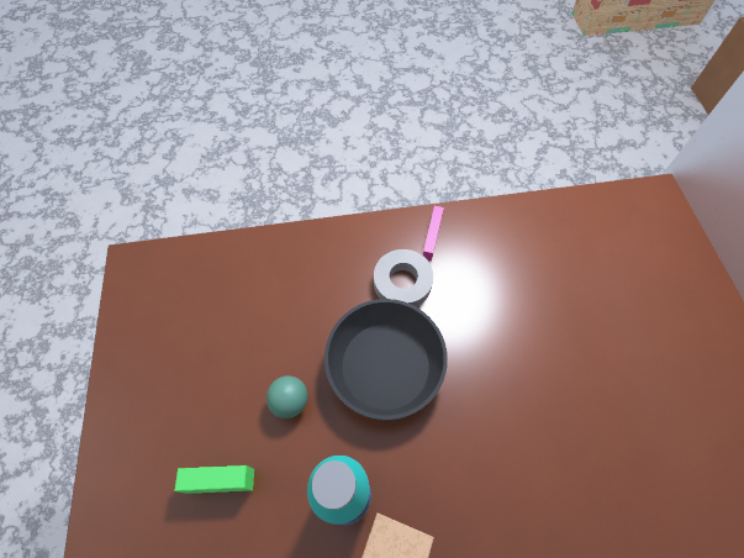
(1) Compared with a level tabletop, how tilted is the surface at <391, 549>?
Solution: ~0°.
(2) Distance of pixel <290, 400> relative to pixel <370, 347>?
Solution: ~4 inches.
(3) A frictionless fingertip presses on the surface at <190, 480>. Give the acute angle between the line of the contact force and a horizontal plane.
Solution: ~90°.
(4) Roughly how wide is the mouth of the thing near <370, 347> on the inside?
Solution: ~4 inches.
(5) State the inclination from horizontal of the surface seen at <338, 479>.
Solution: ~0°.
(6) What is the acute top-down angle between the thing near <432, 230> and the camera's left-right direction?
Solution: ~75°.
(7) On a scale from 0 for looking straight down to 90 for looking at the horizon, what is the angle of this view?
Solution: ~26°.
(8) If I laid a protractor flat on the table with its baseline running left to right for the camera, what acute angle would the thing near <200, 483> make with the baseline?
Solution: ~2°.
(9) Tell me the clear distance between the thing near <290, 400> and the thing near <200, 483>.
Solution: ~2 inches.
